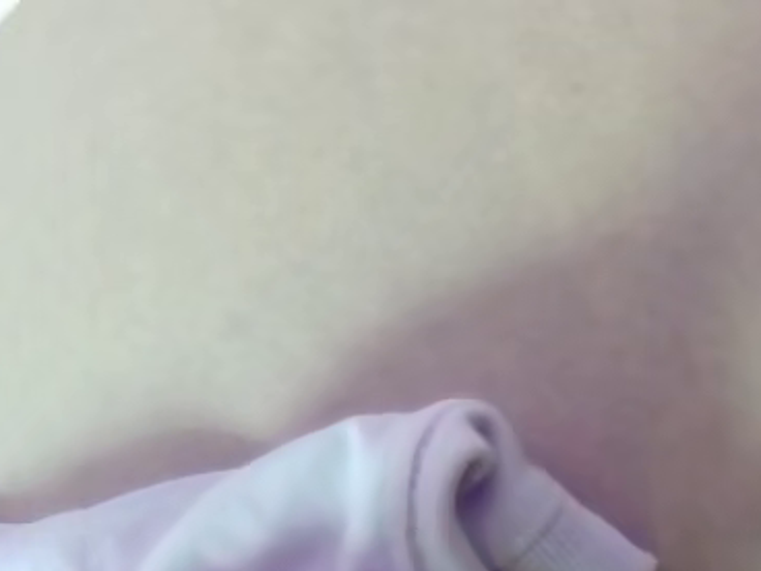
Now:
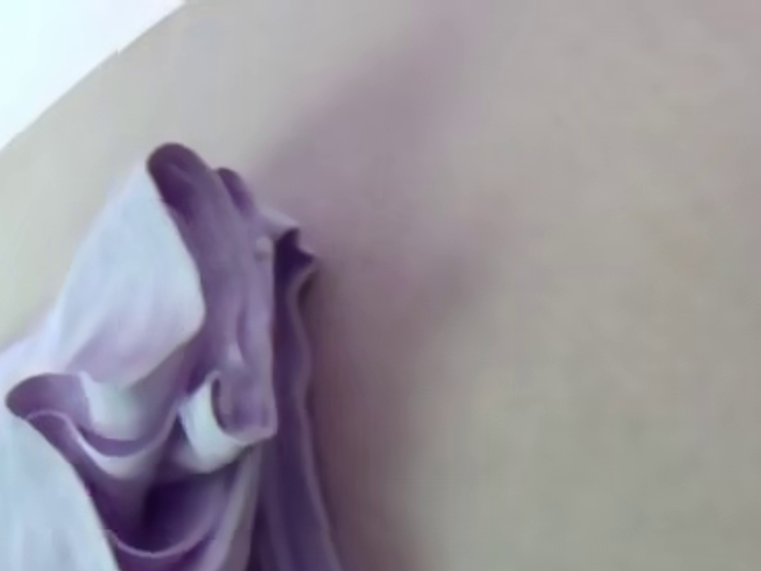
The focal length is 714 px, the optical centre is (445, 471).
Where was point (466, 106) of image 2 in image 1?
[144, 386]
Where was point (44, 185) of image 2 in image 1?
out of view
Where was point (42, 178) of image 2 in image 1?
out of view
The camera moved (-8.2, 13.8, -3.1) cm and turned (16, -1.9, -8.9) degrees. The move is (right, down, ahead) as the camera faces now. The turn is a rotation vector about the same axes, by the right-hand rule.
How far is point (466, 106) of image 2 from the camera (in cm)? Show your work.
In image 1: (144, 386)
Lens distortion: too large to triangulate
Estimated depth: about 21.5 cm
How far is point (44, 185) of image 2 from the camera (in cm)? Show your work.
In image 1: out of view, so can't triangulate
Estimated depth: about 36.3 cm
